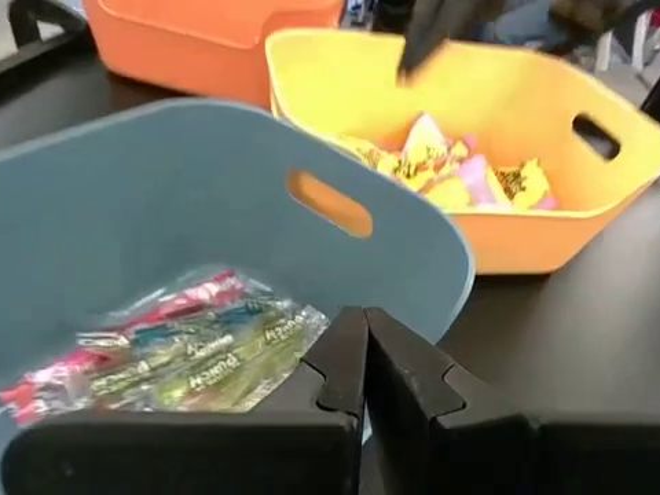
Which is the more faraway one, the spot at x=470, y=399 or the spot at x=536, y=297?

The spot at x=536, y=297.

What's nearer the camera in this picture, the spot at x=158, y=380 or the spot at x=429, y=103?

The spot at x=158, y=380.

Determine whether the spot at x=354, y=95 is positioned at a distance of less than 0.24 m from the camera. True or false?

False.

